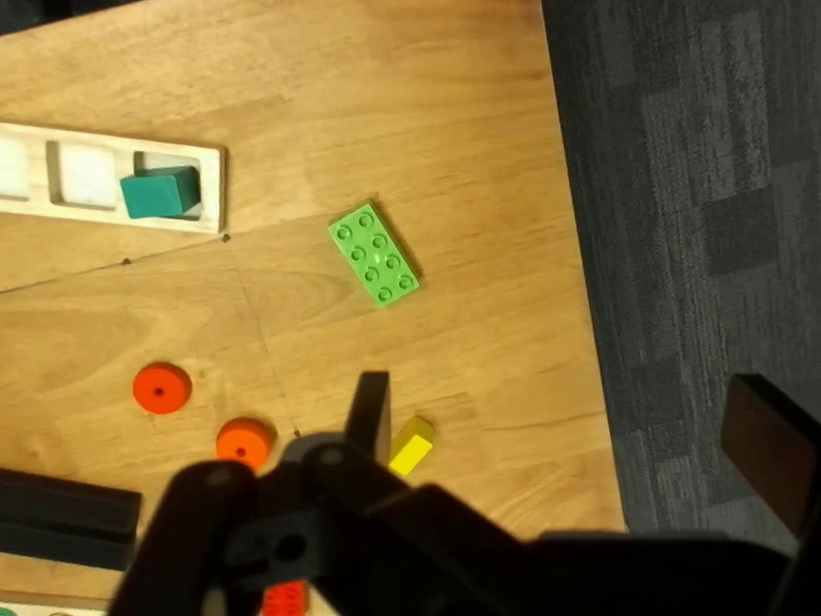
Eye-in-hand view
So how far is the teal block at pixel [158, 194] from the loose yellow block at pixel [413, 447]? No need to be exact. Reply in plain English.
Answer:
Straight-line distance, the teal block at pixel [158, 194] to the loose yellow block at pixel [413, 447]: 9 in.
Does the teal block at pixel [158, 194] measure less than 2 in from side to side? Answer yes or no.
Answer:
yes
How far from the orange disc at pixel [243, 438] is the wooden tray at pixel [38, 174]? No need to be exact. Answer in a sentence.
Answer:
The wooden tray at pixel [38, 174] and the orange disc at pixel [243, 438] sit about 8 in from each other.
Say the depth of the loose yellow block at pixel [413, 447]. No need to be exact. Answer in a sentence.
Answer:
From where the picture was taken, the loose yellow block at pixel [413, 447] is about 18 in away.
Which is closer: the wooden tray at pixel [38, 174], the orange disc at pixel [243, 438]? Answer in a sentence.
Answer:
Depth-wise, of the wooden tray at pixel [38, 174] and the orange disc at pixel [243, 438], the nearer is the wooden tray.
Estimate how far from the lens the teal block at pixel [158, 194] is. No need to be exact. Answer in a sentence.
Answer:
The camera's distance to the teal block at pixel [158, 194] comes out to 14 in.
